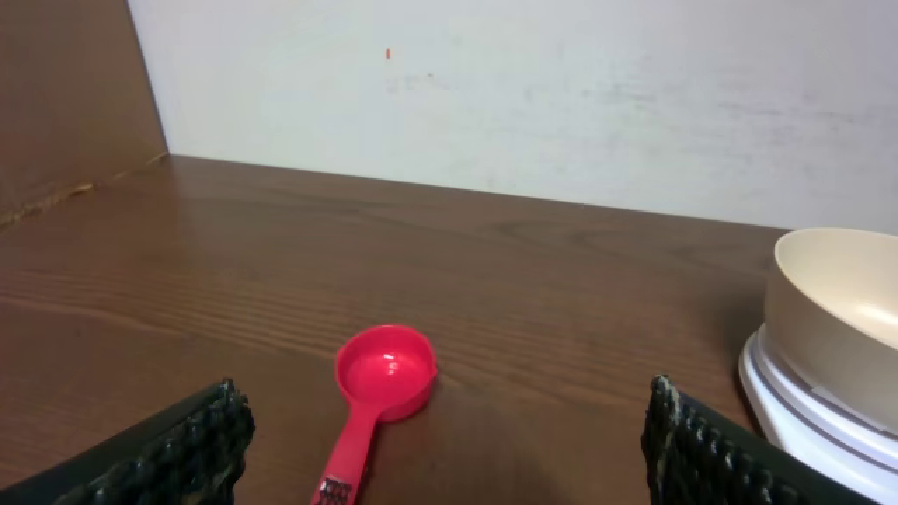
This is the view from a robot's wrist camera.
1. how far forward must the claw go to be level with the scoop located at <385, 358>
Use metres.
Approx. 0.18 metres.
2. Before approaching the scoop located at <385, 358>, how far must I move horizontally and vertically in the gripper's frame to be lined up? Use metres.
Left: 0.05 metres, down: 0.13 metres.
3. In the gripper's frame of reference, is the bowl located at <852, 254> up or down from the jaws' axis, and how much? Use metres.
Down: 0.08 metres.
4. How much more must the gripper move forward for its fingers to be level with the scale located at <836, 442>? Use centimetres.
Approx. 11 centimetres.
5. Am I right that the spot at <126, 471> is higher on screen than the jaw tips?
No.
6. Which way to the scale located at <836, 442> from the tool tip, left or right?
Right.
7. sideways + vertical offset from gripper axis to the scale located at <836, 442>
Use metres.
Right: 0.22 metres, down: 0.14 metres.
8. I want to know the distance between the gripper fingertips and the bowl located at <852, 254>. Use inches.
Approx. 15 inches.
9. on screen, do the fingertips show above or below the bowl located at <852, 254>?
Below.
